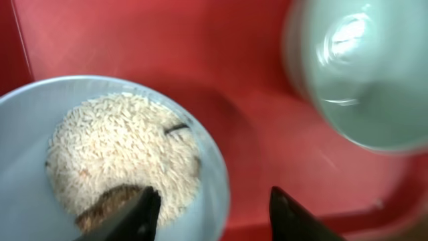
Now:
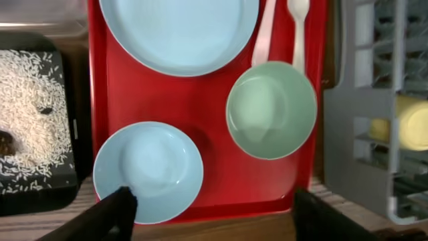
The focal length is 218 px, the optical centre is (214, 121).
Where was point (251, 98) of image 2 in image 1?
[333, 19]
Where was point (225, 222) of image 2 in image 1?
out of view
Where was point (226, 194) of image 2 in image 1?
hidden
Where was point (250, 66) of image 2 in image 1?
out of view
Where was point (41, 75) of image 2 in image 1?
out of view
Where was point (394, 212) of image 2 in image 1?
out of view
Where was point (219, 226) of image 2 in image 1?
out of view
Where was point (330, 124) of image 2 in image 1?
out of view
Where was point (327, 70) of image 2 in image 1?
out of view
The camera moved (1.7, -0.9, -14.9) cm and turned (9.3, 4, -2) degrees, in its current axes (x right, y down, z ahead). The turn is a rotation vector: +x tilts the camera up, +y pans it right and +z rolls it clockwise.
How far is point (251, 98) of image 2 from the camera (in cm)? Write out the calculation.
Match in image 1: (333, 19)
Lens distortion: small
With the camera's turn undone = (333, 19) rotated by (-9.3, -4, 2) degrees = (310, 66)
Parallax in x = 310 - 251 = 59 px
Pixels from centre = 310 - 214 = 96 px
Depth = (focal length * move right - pixels from centre * move ahead) / parallax = (218 * 1.7 - 96 * (-14.9)) / 59 = (370.6 - (-1430.4)) / 59 = 1801 / 59 = 30.5 cm
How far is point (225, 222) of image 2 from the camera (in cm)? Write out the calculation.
Match in image 1: out of view, so can't triangulate
Estimated depth: about 32.1 cm
